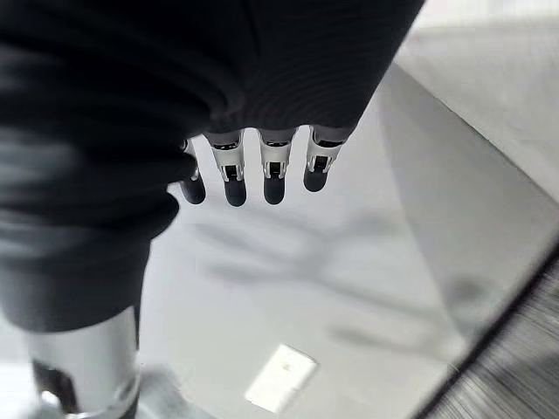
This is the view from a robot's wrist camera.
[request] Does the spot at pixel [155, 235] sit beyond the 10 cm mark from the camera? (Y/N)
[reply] N
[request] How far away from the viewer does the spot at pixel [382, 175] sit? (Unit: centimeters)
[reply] Its depth is about 48.8 cm.
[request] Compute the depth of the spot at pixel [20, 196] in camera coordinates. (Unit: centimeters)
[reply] That's 4.6 cm.
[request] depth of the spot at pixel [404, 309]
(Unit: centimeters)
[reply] 53.8 cm or so.
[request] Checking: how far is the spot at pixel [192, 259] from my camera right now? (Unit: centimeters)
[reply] 50.1 cm or so.
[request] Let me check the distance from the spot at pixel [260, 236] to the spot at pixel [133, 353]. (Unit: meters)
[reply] About 0.405 m.
